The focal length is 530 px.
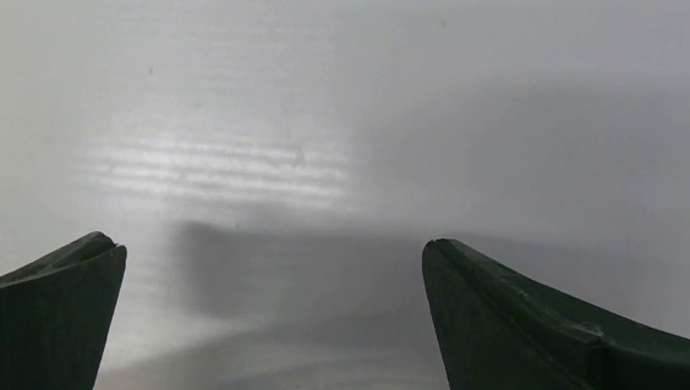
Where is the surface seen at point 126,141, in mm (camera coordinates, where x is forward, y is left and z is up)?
(171, 74, 18)

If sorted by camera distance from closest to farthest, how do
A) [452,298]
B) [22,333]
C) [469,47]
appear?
[22,333] → [452,298] → [469,47]

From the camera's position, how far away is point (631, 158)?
162mm

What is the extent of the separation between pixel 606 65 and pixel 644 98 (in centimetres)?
1.4

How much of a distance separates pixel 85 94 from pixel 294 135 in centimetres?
7.5

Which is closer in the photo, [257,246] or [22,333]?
[22,333]

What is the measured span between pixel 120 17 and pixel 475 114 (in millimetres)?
120

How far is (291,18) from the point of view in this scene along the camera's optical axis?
0.17 meters

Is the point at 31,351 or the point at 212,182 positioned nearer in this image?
the point at 31,351

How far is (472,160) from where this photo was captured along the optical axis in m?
0.17

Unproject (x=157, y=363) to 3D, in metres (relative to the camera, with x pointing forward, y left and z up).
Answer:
(0.173, 0.064, -0.057)

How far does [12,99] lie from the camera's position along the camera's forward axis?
6.82 inches

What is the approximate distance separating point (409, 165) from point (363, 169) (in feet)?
0.04

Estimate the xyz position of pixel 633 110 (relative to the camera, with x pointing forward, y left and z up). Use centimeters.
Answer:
(16.1, -8.2, 2.4)

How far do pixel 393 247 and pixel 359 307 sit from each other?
0.02 metres

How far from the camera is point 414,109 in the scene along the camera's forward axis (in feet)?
0.54

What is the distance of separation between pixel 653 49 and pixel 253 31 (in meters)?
0.12

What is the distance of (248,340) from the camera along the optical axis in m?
0.17

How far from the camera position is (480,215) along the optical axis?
0.541ft

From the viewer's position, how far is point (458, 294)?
0.425ft

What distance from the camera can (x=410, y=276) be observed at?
0.17 meters

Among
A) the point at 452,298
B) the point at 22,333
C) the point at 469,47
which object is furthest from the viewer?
the point at 469,47

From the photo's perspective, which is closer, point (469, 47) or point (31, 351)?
point (31, 351)
